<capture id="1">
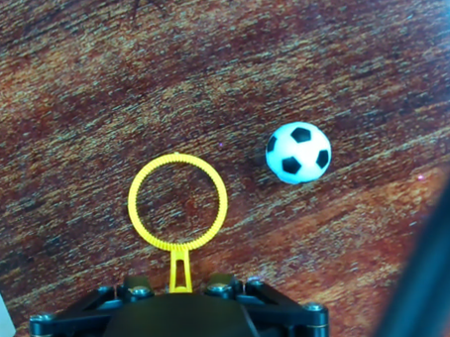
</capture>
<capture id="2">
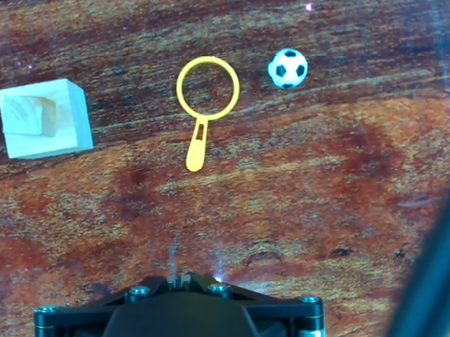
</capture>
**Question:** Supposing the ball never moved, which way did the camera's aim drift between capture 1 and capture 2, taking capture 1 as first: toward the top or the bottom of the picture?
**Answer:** The bottom

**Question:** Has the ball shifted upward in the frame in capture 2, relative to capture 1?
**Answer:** Yes

